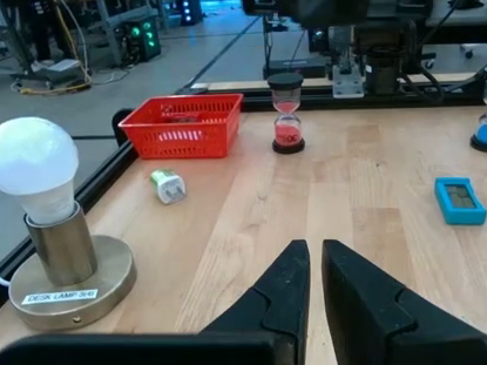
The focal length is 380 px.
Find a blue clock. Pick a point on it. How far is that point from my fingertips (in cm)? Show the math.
Where the fingertips would meet: at (311, 252), depth ≈ 11.0 cm
Blue clock: at (462, 209), depth ≈ 36.1 cm
Forward = object depth - fingertip depth = 36.1 - 11.0 = 25.1 cm
Right of the fingertips ≈ 16.8 cm
Down from the fingertips ≈ 0.3 cm
Straight-line distance = √(forward² + right² + down²) = √(25.1² + 16.8² + 0.3²) = 30.2 cm
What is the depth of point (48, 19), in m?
3.63
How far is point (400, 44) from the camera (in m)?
0.60
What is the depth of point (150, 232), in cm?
39.6
